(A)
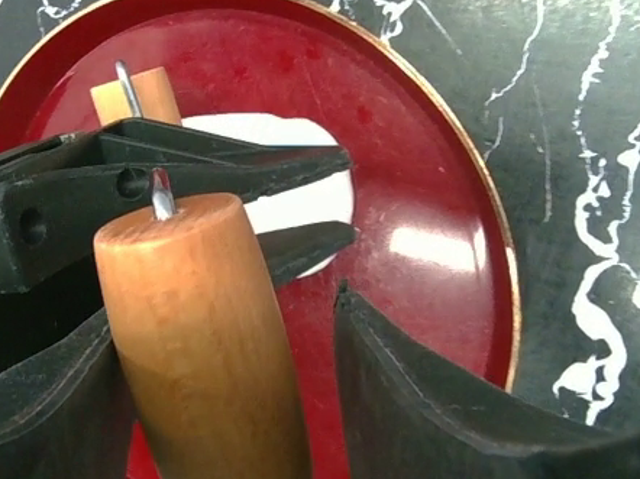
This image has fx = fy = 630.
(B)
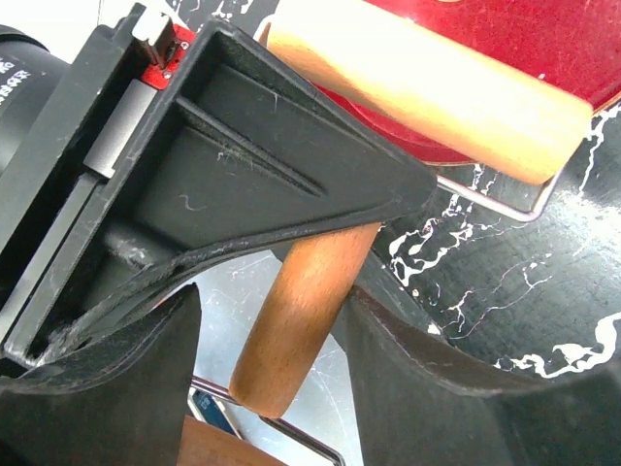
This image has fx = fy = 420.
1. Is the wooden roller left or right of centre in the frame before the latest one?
left
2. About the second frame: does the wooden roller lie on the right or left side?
right
